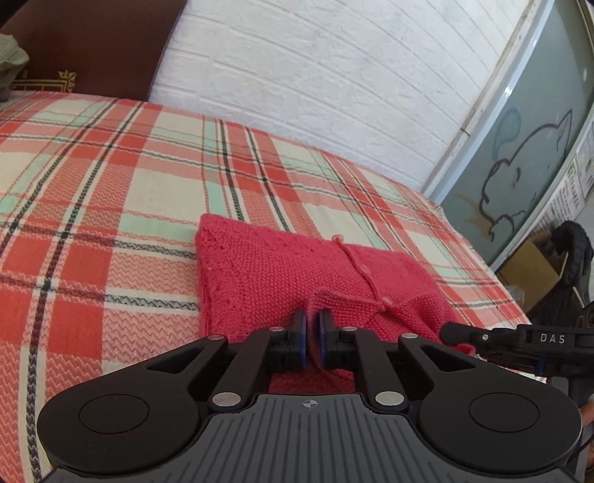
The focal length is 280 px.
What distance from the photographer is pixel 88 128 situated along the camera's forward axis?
0.247m

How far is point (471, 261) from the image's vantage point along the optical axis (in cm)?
49.7

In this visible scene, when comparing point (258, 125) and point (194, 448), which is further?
point (258, 125)

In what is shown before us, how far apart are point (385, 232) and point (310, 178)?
0.451 feet

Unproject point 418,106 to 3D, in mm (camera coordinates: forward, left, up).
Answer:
(615, -289, 380)

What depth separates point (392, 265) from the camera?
256mm

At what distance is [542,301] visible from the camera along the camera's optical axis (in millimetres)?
1214

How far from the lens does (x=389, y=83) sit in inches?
21.70

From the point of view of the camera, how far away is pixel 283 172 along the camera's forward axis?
388mm

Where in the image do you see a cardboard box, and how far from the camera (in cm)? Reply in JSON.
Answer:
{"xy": [531, 267], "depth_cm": 124.5}

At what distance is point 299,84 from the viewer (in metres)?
0.500

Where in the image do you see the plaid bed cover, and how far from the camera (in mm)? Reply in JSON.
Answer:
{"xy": [92, 207], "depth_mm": 171}

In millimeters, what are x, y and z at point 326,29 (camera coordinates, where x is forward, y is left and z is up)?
(427, -37, 449)

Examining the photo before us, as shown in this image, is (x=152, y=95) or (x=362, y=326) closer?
(x=362, y=326)

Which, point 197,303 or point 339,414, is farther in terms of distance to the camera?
point 197,303

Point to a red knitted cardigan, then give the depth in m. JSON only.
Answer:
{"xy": [282, 271], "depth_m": 0.176}

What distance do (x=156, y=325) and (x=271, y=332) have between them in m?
0.077

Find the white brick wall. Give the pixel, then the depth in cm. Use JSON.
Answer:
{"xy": [316, 74], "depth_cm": 49.5}

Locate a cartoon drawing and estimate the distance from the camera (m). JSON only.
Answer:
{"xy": [519, 148], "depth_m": 0.813}

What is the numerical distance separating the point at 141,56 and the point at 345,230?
47.3 centimetres

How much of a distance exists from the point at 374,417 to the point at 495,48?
3.223ft

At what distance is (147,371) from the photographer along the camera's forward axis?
0.210 ft
